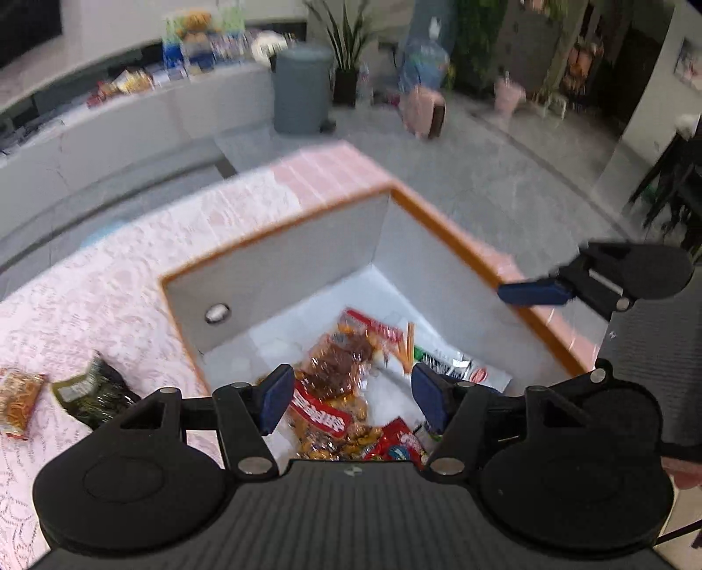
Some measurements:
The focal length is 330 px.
(1) What is the depth value of the spot at (88,307)? Answer in m. Use a full sentence.
Solution: From the look of it, the spot at (88,307) is 0.280 metres from the camera.
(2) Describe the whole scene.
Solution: A black gripper with two blue-tipped fingers is held over an open box containing several packaged items. The box sits on a table with a patterned cloth, and two more small packets lie to its left. Behind the table are a grey bin, potted plants, a large water bottle and a long pale ledge with various things on it.
(3) Who is nearer to the camera, the surface at (318,272) or the box at (281,268)? Use a full sentence.
Solution: In the comparison between the surface at (318,272) and the box at (281,268), the closer to the camera is the box at (281,268).
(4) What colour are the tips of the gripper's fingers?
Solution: Dark blue.
(5) I want to know how far the dark pack at (90,395) is from the camera. Answer in m. Use a full sentence.
Solution: Seen from the camera, the dark pack at (90,395) lies at a depth of 0.212 metres.
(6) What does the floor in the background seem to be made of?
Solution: It seems to be made of shiny grey stone or tile.
